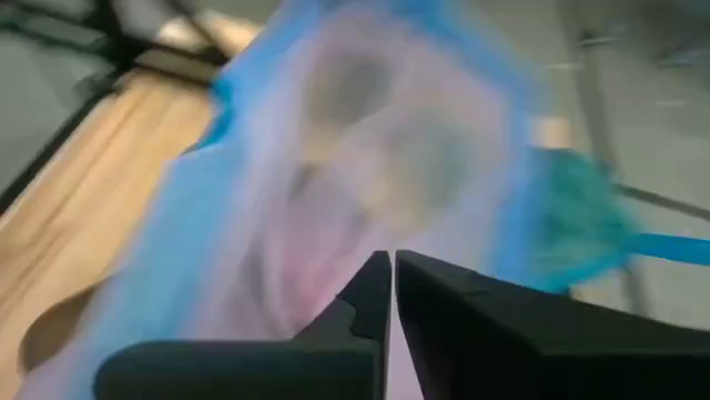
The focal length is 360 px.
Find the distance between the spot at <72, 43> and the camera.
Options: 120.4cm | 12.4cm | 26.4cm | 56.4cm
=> 56.4cm
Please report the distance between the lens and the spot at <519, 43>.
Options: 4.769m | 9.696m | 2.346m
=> 2.346m
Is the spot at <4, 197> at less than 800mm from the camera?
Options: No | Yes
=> Yes
